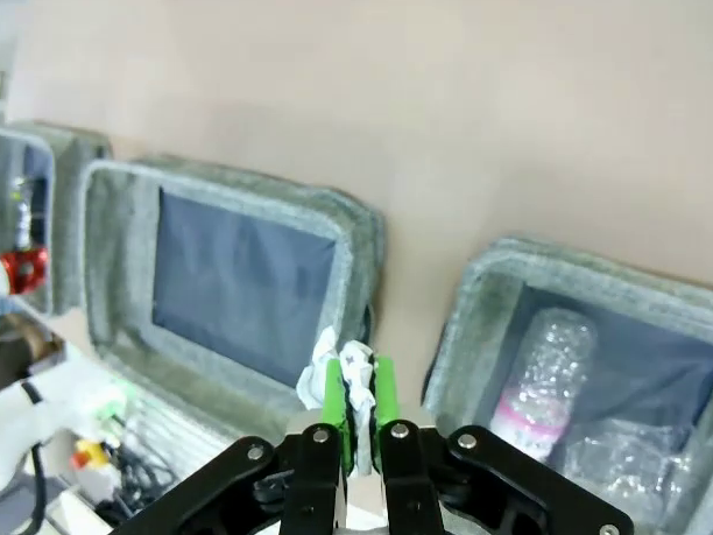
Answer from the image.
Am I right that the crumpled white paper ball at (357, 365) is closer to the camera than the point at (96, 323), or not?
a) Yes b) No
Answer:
a) Yes
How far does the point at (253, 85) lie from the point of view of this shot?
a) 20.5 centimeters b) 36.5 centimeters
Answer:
b) 36.5 centimeters
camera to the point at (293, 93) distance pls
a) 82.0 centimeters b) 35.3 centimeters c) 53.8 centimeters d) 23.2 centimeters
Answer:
b) 35.3 centimeters
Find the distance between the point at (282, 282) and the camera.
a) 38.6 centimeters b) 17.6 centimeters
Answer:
a) 38.6 centimeters
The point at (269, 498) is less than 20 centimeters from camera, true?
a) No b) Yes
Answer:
b) Yes
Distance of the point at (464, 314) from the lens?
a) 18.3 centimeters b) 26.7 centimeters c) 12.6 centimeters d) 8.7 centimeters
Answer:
b) 26.7 centimeters
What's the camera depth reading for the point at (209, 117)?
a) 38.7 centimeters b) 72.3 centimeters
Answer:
a) 38.7 centimeters
